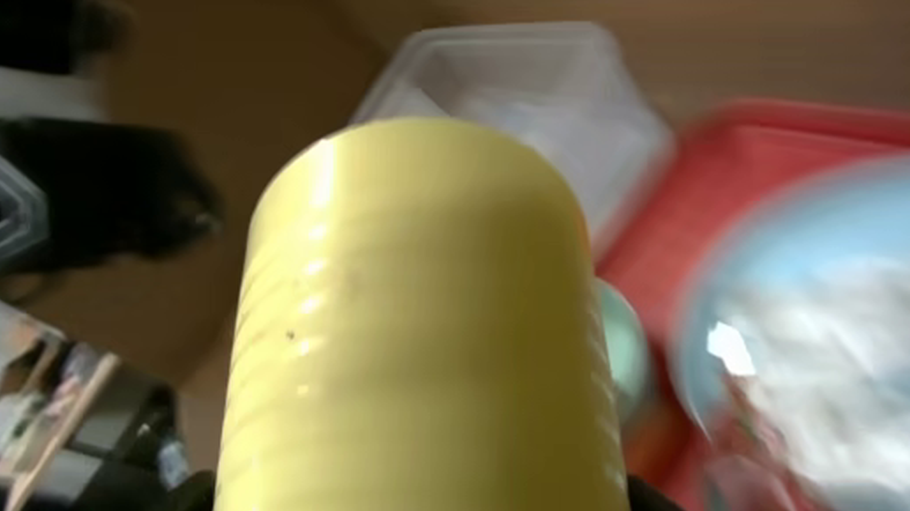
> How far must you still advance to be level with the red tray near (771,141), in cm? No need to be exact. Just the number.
31
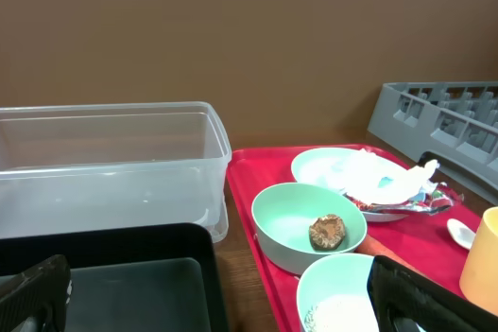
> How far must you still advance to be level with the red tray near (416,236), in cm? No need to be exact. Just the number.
22
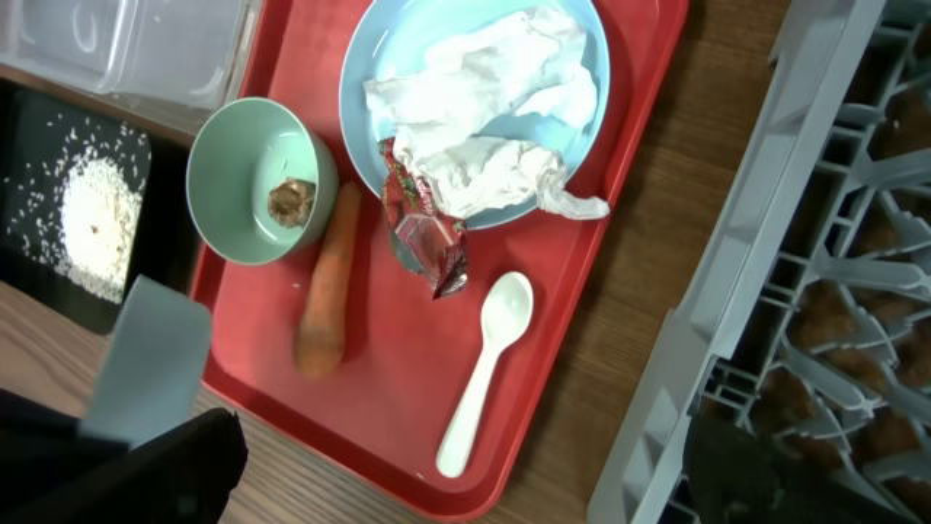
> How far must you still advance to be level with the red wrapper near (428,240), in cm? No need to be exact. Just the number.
21
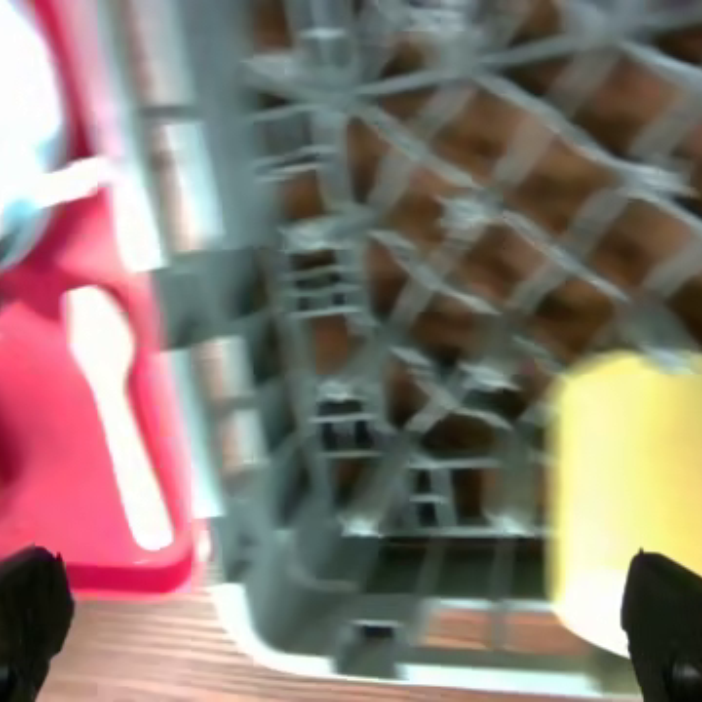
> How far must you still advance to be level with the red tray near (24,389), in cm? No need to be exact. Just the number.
26
